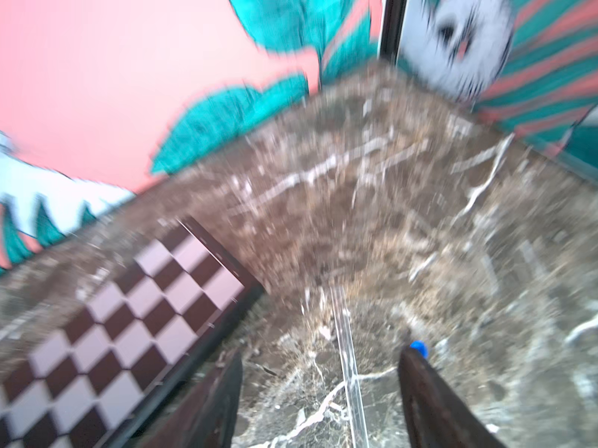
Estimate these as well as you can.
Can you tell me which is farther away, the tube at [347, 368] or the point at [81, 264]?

point at [81, 264]

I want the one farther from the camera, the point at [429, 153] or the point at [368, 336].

point at [429, 153]

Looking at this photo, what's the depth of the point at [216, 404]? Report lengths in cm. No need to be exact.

8

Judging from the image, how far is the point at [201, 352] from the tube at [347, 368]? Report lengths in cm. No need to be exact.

15

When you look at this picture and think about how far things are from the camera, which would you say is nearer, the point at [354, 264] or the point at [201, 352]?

point at [201, 352]

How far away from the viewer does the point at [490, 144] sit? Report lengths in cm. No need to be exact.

37

